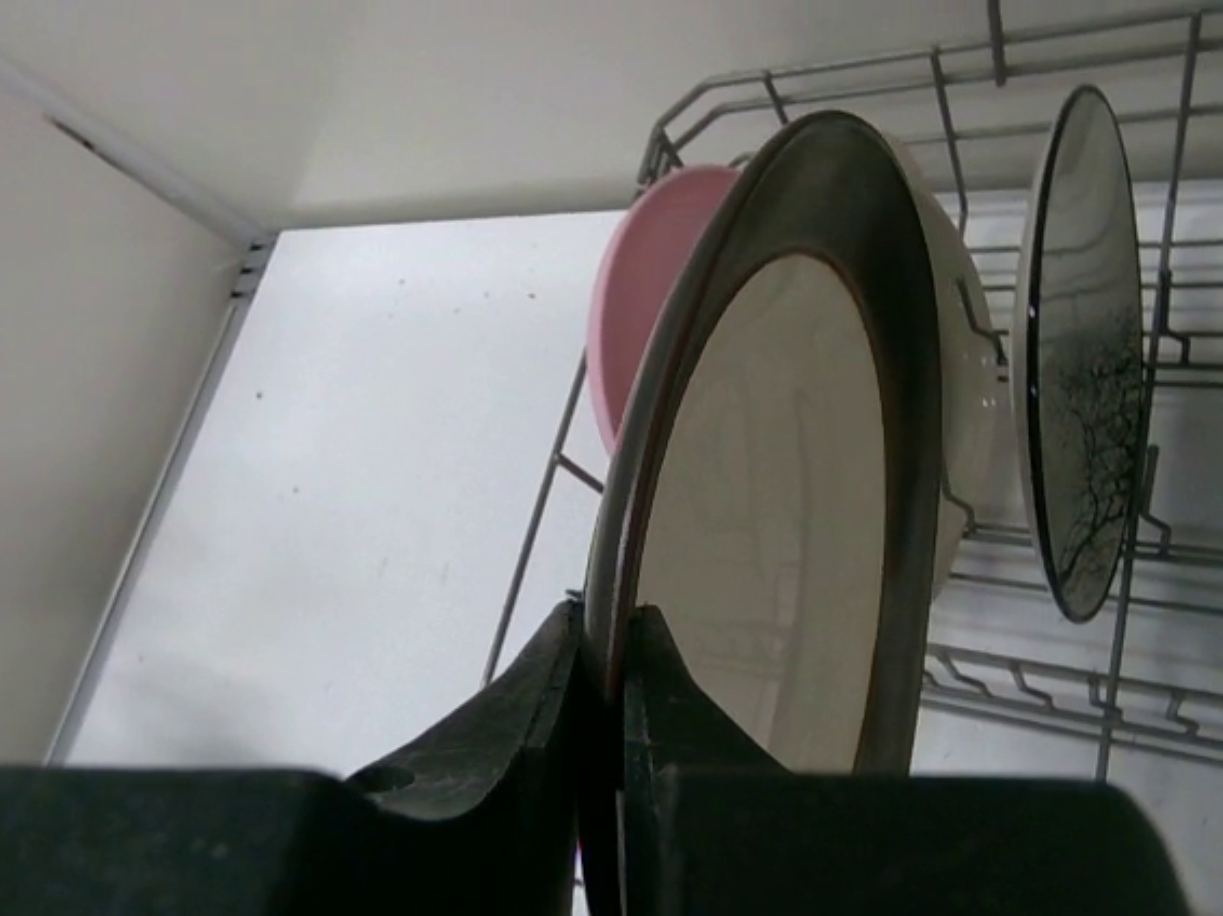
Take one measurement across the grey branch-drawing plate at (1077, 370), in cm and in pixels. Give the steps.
True size ≈ 20.1 cm
Edges: (1076, 89), (1076, 623)
Size in the image = 623 − 89 = 534 px
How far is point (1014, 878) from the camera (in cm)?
3.1
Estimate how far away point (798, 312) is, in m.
0.209
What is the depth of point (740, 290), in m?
0.182
